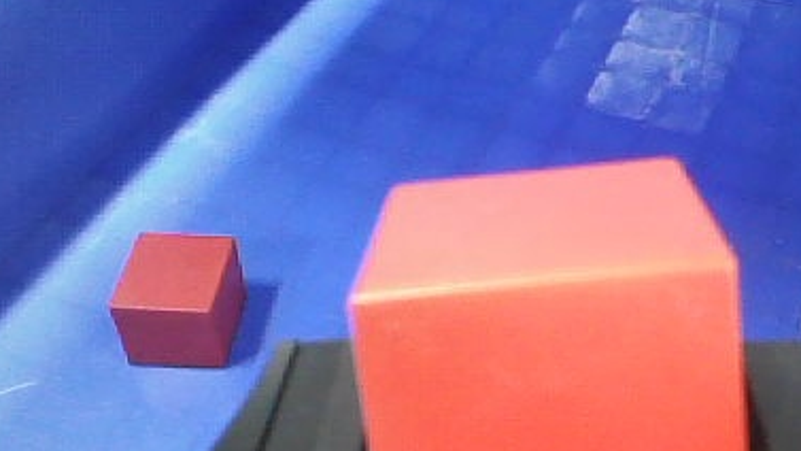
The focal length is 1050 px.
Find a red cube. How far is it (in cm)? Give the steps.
Location: (179, 296)
Edge pixels: (113, 297), (243, 303)
Apparent span = sqrt((243 - 113)^2 + (303 - 297)^2) = 130 px
Real span ≈ 4.6 cm
Depth = focal length * real span / apparent span = 1050 * 4.6 / 130 = 37.2 cm
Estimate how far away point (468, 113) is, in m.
0.50
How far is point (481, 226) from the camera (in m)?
0.10
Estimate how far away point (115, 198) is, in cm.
44.9
